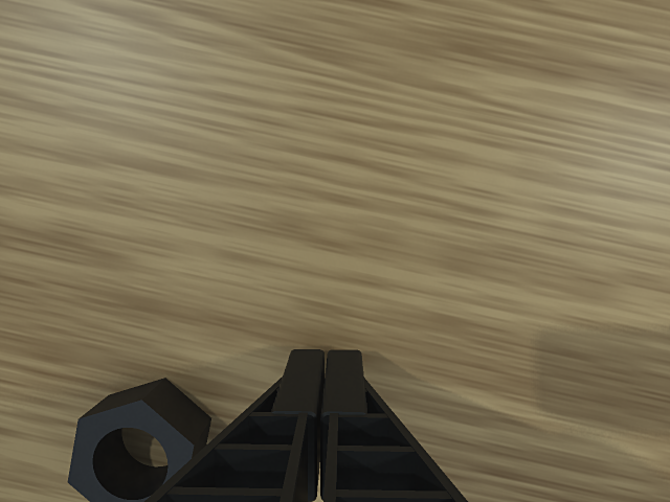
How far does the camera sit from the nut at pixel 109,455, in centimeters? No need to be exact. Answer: 14cm
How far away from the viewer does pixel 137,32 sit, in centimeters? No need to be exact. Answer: 14cm
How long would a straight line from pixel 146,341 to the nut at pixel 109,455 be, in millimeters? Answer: 34mm
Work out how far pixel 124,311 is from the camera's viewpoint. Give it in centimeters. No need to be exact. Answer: 15cm
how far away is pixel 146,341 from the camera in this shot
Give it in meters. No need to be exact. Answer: 0.15m
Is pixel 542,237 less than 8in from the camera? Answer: yes
